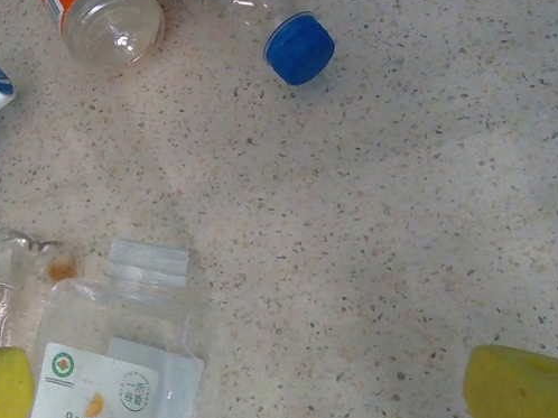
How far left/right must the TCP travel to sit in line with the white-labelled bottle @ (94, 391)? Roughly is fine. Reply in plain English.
The left-right offset of the white-labelled bottle @ (94, 391) with respect to the end effector is 3 in left.
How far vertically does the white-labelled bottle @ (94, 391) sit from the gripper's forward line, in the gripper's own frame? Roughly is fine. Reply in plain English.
Seen from the wrist camera, the white-labelled bottle @ (94, 391) sits off the gripper axis vertically, at 4 in down.
